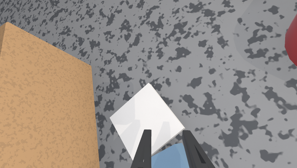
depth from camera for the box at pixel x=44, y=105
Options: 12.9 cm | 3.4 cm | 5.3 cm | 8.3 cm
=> 12.9 cm
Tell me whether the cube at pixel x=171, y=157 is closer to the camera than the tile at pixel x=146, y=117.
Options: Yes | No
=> Yes
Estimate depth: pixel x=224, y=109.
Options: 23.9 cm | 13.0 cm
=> 13.0 cm
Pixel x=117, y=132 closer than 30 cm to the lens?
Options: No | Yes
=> Yes
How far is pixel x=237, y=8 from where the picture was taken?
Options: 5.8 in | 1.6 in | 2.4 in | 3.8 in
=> 5.8 in
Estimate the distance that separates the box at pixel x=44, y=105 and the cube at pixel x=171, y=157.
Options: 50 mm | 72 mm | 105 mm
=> 105 mm
